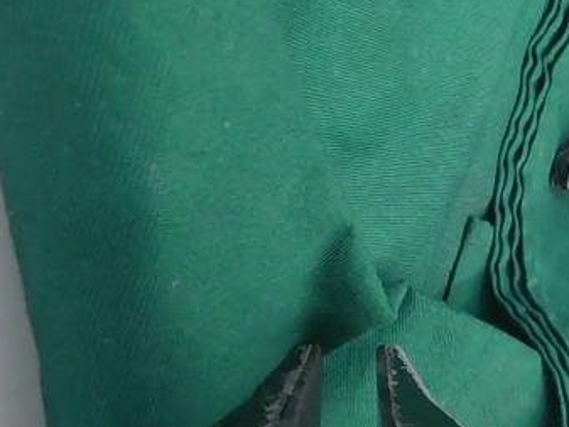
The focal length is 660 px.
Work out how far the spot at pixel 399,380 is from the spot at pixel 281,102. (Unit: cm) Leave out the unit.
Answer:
5.6
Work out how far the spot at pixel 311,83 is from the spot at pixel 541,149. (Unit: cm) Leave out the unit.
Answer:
13.6
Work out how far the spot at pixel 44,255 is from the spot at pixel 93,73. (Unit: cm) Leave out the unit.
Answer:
2.7
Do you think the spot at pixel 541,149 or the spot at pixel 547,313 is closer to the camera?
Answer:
spot at pixel 547,313
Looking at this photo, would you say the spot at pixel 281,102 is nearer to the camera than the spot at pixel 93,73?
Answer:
No.
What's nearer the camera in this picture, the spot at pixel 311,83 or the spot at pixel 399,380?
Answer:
spot at pixel 399,380
